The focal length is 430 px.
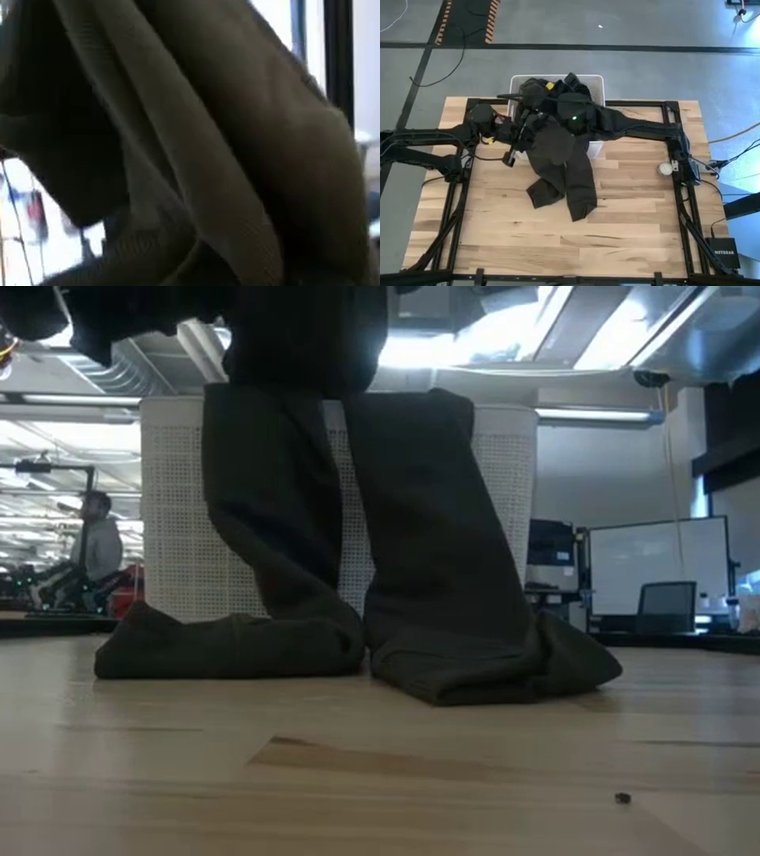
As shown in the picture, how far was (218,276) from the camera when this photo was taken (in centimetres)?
7.7

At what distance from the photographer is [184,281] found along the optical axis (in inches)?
3.01

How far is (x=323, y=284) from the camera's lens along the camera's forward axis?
0.07 m

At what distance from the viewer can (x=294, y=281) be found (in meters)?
0.07
